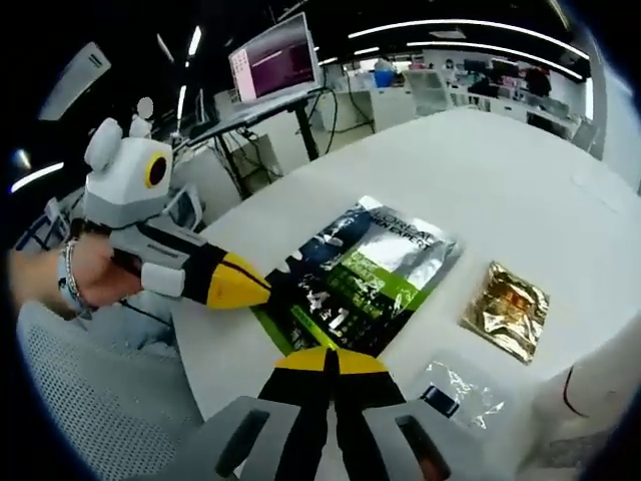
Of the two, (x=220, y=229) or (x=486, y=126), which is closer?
(x=220, y=229)

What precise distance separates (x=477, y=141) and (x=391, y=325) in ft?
1.415

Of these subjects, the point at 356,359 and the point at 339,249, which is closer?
the point at 356,359

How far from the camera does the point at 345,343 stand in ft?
0.407

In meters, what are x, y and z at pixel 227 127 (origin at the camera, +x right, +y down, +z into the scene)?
(-0.220, -0.256, 0.345)

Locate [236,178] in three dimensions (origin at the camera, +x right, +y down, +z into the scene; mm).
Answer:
(-675, -502, 1302)

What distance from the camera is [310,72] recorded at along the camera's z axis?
392mm

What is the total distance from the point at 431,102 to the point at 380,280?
195.9 centimetres

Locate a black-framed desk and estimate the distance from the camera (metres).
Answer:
[258, 115], 0.338 metres

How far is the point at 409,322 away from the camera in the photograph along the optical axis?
12.6 cm

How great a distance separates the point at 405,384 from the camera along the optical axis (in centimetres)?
9.9

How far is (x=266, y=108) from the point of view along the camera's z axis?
1.150 ft

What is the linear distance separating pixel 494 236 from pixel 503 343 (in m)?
0.102

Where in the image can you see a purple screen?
(272,62)

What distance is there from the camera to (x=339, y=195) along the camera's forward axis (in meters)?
0.252

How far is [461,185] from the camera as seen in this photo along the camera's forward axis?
0.719 ft

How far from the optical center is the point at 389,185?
246 mm

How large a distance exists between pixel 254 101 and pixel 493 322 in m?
0.762

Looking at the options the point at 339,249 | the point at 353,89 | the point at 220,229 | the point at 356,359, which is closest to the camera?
the point at 356,359
